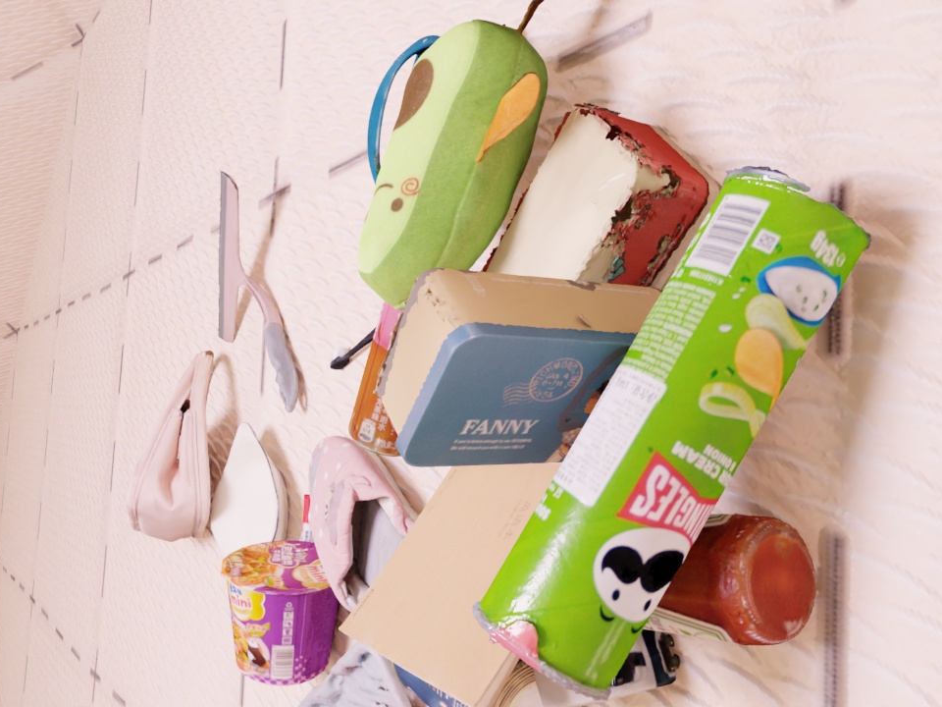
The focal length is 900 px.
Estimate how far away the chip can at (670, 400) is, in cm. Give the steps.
Edges: (808, 187), (529, 666)
True span across the line of sight ≈ 25.1 cm
Span in pixels = √((808 - 529)² + (666 - 187)²) = 554 px
Depth = focal length × true span / span in pixels = 900 × 25.1 / 554 = 40.8 cm
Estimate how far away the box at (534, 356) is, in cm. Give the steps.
Edges: (398, 452), (657, 291)
True span across the line of sight ≈ 15.7 cm
Span in pixels = √((657 - 398)² + (452 - 291)²) = 305 px
Depth = focal length × true span / span in pixels = 900 × 15.7 / 305 = 46.3 cm
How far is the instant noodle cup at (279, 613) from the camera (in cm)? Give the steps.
Edges: (279, 540), (279, 685)
True span across the line of sight ≈ 12.9 cm
Span in pixels = 685 - 540 = 145 px
Depth = focal length × true span / span in pixels = 900 × 12.9 / 145 = 80.1 cm
